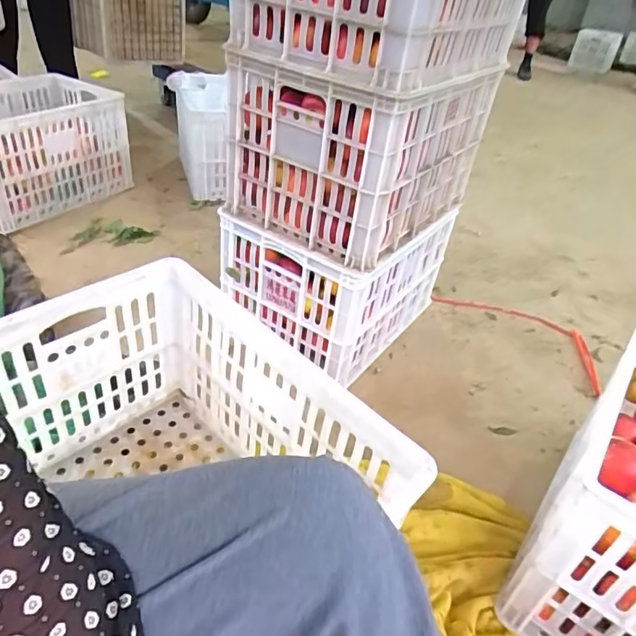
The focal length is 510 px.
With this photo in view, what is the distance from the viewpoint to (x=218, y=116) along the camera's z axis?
1.625m

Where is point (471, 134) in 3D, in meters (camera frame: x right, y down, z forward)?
(0.324, -0.386, 1.072)

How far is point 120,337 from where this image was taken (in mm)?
782

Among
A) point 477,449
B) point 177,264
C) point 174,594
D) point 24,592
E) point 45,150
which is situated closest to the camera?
point 24,592

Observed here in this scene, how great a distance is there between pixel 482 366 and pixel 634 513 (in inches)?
26.57

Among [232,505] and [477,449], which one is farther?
[477,449]

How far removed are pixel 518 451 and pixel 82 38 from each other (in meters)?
2.273

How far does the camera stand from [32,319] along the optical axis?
656 millimetres

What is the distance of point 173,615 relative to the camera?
0.305 meters

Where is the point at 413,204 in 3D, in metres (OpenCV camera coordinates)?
(0.180, -0.214, 0.965)

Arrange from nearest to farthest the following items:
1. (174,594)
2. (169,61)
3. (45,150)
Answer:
1. (174,594)
2. (45,150)
3. (169,61)

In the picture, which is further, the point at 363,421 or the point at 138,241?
the point at 138,241

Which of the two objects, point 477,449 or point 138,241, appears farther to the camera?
point 138,241

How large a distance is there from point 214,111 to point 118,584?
5.173ft

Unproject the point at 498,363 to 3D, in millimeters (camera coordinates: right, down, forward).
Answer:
(429, 109, 1211)

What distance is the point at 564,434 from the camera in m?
1.050

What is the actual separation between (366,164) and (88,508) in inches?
25.06

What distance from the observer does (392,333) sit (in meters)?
1.251

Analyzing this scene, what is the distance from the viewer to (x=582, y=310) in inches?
56.63

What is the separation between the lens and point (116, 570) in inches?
11.83

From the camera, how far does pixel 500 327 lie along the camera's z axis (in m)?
1.342

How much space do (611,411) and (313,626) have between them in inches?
20.54

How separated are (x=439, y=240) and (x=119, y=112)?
1.074m
